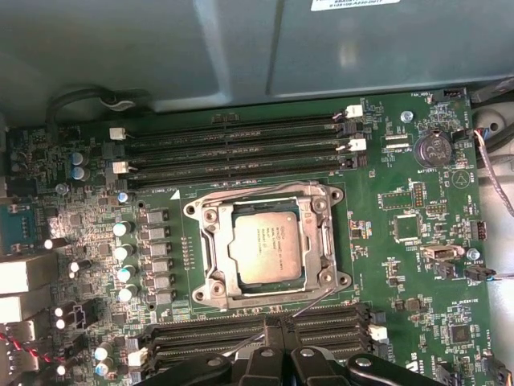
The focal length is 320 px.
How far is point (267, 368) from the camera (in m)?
0.095
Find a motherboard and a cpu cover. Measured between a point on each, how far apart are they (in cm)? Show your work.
Motherboard: at (401, 242), depth ≈ 20.8 cm
Cpu cover: at (321, 242), depth ≈ 20.2 cm
Offset across the image ≈ 5.4 cm
Depth offset = 20.8 − 20.2 = 0.6 cm
Total distance = √(offset across the image² + depth offset²) = √(5.4² + 0.6²) = 5.4 cm
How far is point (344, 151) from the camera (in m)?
0.199
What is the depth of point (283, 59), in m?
0.146
